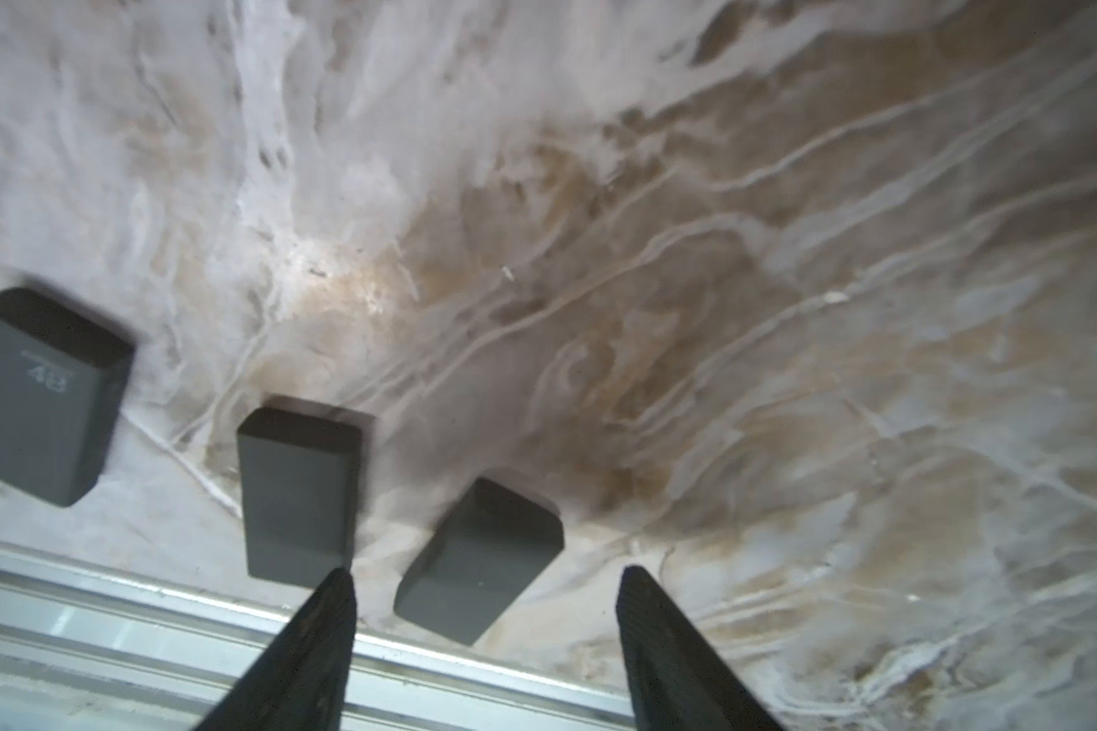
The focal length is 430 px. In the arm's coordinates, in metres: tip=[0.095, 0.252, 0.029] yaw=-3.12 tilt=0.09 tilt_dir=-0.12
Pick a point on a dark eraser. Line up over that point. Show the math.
Dark eraser: pixel (475, 562)
Where the gripper would land: (494, 559)
Offset right in the image ≈ -0.005 m
Offset up in the image ≈ -0.001 m
Image right, in the arm's axes = (cos(yaw), sin(yaw)) = (cos(-3.12), sin(-3.12)) = (-1.000, -0.022)
Image up, in the arm's axes = (-sin(yaw), cos(yaw)) = (0.022, -1.000)
Move = offset right × image right + offset up × image up = -0.005 × (-1.000, -0.022) + (-0.001) × (0.022, -1.000) = (0.005, 0.001) m
Goal = tip + move = (0.095, 0.252) + (0.005, 0.001) = (0.100, 0.253) m
Length of the move = √(0.005² + 0.001²) = 0.005 m
Lined up already (within 0.02 m)? 0.005 < 0.02, so yes
